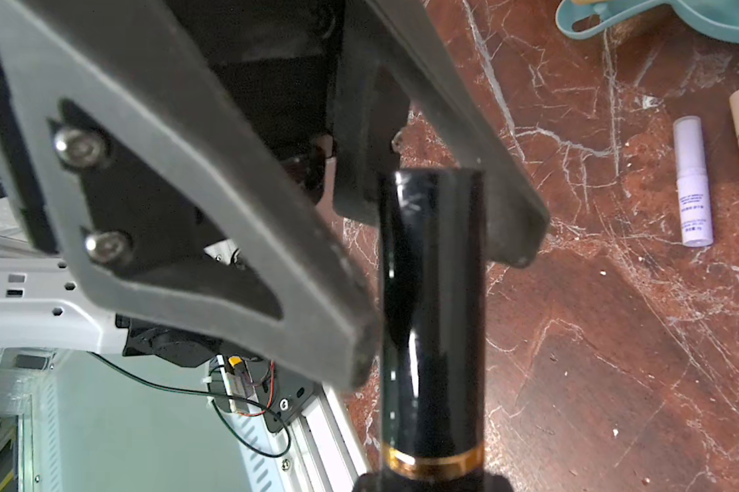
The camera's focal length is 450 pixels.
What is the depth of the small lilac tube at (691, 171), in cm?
29.0
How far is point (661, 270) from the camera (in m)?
0.299
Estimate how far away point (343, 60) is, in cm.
12.9
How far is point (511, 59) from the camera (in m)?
0.407
